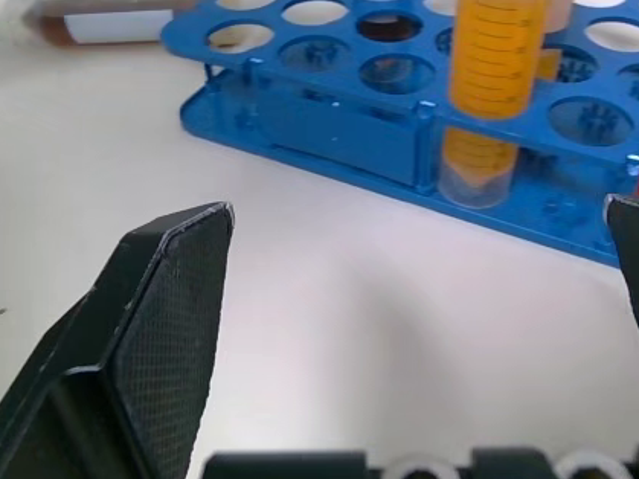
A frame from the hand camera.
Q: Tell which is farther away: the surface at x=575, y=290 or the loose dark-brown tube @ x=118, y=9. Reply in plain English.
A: Comparing how far the surface at x=575, y=290 and the loose dark-brown tube @ x=118, y=9 are from the camera, the farther is the loose dark-brown tube @ x=118, y=9.
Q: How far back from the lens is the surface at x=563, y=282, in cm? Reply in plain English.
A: Seen from the camera, the surface at x=563, y=282 lies at a depth of 20.4 centimetres.
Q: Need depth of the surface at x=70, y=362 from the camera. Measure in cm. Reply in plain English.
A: The z-distance from the camera to the surface at x=70, y=362 is 6.4 centimetres.
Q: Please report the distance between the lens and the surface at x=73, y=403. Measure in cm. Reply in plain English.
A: The surface at x=73, y=403 has a depth from the camera of 6.3 centimetres.
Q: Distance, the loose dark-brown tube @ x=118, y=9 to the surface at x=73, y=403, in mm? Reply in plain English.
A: The loose dark-brown tube @ x=118, y=9 and the surface at x=73, y=403 sit about 291 millimetres from each other.
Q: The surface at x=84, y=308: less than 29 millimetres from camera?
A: Nope.
